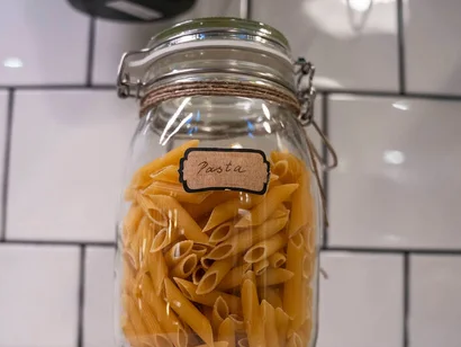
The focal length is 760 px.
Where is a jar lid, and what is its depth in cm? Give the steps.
Pixel: (209, 55)
Endpoints: (119, 64), (288, 49)
Span in pixels = √((288 - 119)² + (64 - 49)²) = 170 px
Actual span ≈ 9.3 cm
Depth = focal length · actual span / span in pixels = 760 · 9.3 / 170 = 41.6 cm
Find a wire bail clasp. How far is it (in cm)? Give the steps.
Pixel: (305, 89)
Endpoints: (303, 58), (307, 124)
Span in pixels = √((307 - 303)² + (124 - 58)²) = 66 px
Actual span ≈ 4.0 cm
Depth = focal length · actual span / span in pixels = 760 · 4.0 / 66 = 46.1 cm
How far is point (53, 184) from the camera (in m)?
0.565
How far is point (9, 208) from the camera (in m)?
0.564
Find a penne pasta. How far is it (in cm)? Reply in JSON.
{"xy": [253, 323], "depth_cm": 37.2}
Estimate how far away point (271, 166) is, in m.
0.393
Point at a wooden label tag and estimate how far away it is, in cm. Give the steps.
Pixel: (224, 170)
Endpoints: (179, 169), (269, 171)
Span in pixels = √((269 - 179)² + (171 - 169)²) = 90 px
Actual span ≈ 4.5 cm
Depth = focal length · actual span / span in pixels = 760 · 4.5 / 90 = 38.0 cm
